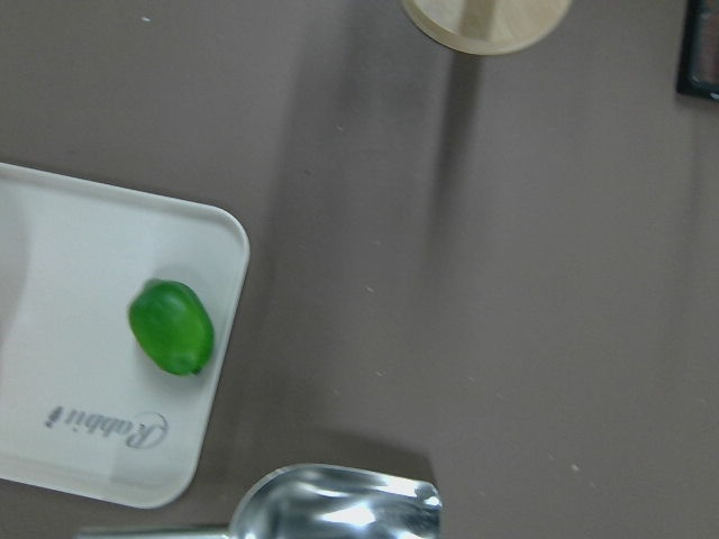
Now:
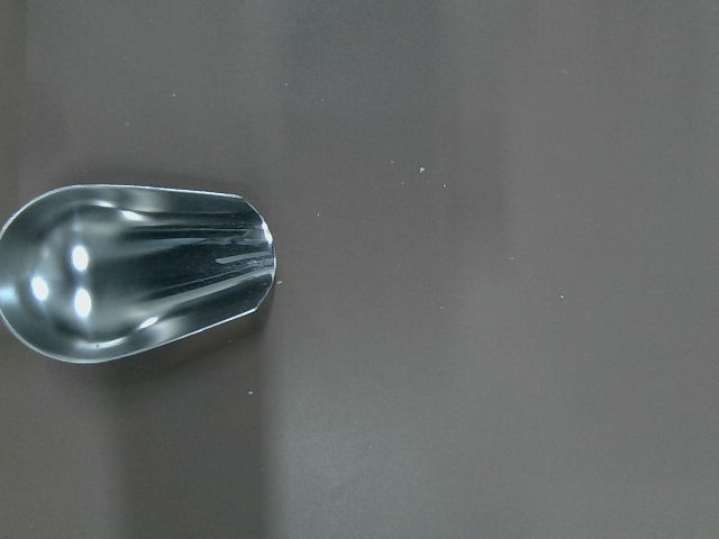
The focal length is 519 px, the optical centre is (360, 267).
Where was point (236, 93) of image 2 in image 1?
[431, 381]
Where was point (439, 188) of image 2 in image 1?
[591, 488]
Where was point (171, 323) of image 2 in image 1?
out of view
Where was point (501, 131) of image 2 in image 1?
[648, 447]
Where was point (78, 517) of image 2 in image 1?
out of view
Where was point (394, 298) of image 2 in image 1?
out of view
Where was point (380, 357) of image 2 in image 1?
out of view
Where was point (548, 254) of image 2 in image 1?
out of view
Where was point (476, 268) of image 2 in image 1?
out of view
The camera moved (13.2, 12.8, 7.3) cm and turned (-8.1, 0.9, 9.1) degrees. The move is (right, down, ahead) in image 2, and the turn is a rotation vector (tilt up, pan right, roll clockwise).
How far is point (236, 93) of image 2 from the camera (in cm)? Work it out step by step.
Match in image 1: (431, 381)
Lens distortion: small
Corrected for the turn = (431, 381) rotated by (8.1, -0.9, -9.1) degrees = (432, 294)
Disparity in y = 294 − 93 = 201 px
Pixels from centre = 294 − 267 = 27 px
Depth = (focal length × move down − pixels from centre × move ahead) ÷ disparity = (519 × 12.8 − 27 × 7.3) ÷ 201 = (6643.2 − 197.1) ÷ 201 = 6446.1 ÷ 201 = 32.1 cm
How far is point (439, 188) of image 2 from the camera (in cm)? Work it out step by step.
Match in image 1: (591, 488)
Lens distortion: small
Corrected for the turn = (591, 488) rotated by (8.1, -0.9, -9.1) degrees = (596, 369)
Disparity in y = 369 − 188 = 181 px
Pixels from centre = 369 − 267 = 102 px
Depth = (focal length × move down − pixels from centre × move ahead) ÷ disparity = (519 × 12.8 − 102 × 7.3) ÷ 181 = (6643.2 − 744.6) ÷ 181 = 5898.6 ÷ 181 = 32.6 cm
